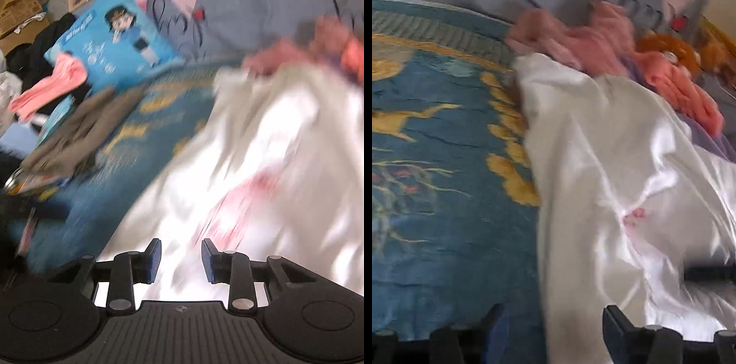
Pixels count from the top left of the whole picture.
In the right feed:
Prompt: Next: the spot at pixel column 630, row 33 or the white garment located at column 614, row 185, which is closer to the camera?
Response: white garment located at column 614, row 185

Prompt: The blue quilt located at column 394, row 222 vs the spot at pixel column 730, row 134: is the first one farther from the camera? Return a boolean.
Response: false

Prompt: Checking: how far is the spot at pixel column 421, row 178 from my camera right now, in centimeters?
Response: 27.9

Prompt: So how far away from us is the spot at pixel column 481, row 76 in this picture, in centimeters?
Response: 46.3

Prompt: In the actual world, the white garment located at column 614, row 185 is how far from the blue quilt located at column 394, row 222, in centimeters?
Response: 22.2

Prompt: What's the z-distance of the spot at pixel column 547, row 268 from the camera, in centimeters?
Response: 27.2

